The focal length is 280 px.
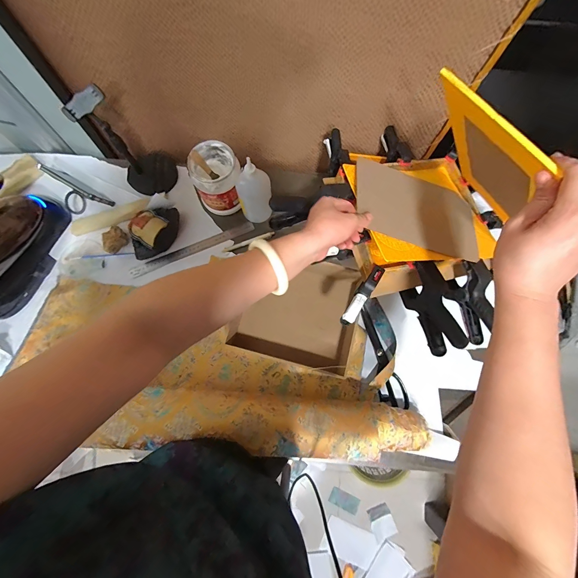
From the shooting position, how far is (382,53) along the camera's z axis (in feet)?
1.605

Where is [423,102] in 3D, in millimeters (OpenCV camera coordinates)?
(262, -361, 552)

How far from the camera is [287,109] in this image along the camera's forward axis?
2.082 ft

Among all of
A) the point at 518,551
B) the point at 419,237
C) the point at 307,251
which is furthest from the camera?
the point at 419,237

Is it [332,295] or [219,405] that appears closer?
[219,405]

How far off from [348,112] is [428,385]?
0.619 m

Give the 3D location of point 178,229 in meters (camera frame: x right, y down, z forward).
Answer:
(-0.275, -0.148, 0.707)

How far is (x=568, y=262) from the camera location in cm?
25.4

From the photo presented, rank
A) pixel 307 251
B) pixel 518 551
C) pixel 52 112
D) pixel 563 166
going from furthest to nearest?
pixel 52 112, pixel 307 251, pixel 563 166, pixel 518 551

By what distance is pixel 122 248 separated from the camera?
2.272 feet

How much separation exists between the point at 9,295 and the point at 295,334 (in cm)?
63.7

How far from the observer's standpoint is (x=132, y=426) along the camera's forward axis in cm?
53.7

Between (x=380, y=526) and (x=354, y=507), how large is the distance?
138 mm

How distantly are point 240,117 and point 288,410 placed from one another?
66.7cm

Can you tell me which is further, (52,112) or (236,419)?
(52,112)

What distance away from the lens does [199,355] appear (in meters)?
0.654

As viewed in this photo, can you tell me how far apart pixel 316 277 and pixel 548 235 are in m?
0.461

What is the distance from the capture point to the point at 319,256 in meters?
0.399

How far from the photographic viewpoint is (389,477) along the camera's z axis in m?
1.019

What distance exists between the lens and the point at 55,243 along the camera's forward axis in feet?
2.142

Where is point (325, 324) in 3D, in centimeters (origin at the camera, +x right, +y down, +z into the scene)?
(8.5, 8.2, 67.0)

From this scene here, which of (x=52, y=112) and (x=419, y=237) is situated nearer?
(x=419, y=237)

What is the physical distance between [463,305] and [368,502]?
1110mm
